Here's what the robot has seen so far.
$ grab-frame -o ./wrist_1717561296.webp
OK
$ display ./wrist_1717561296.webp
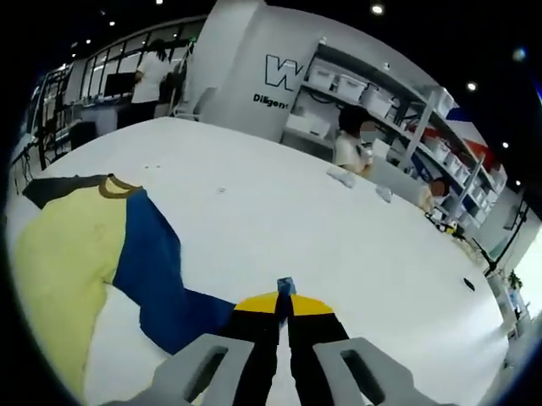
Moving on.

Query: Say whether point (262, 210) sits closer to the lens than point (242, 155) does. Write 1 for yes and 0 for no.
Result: 1
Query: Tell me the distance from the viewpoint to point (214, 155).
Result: 53 centimeters or so.
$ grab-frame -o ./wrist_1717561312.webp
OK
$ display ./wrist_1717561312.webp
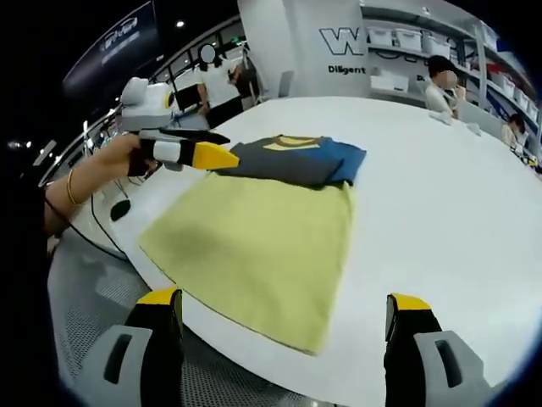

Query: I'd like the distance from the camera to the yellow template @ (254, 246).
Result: Its depth is about 23 centimeters.
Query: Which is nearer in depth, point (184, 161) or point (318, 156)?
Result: I'd say point (184, 161).
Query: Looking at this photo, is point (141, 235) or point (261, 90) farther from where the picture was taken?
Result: point (261, 90)
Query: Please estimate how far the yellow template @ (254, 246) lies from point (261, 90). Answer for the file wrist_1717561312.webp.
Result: It's about 265 centimeters.
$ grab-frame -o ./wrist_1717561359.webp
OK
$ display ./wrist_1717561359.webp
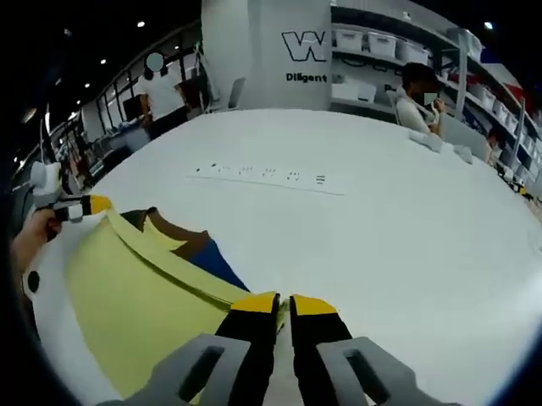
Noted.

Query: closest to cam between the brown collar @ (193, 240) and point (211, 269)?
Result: The nearer one is point (211, 269).
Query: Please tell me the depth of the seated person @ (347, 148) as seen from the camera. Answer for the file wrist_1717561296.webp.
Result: Roughly 113 centimeters.
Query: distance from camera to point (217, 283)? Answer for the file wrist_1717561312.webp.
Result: The camera is 20 centimeters from point (217, 283).
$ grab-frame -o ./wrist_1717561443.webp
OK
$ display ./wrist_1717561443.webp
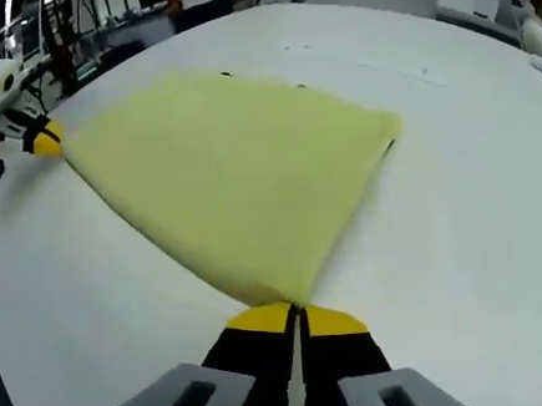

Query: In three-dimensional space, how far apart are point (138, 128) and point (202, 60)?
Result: Approximately 24 centimeters.
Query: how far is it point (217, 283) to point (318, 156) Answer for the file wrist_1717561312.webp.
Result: Somewhere around 30 centimeters.
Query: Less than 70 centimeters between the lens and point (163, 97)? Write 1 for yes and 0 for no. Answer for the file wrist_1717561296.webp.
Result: 0
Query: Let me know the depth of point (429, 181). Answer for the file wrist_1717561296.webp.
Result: Depth: 227 centimeters.
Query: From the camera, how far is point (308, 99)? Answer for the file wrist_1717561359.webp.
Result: Estimated at 197 centimeters.
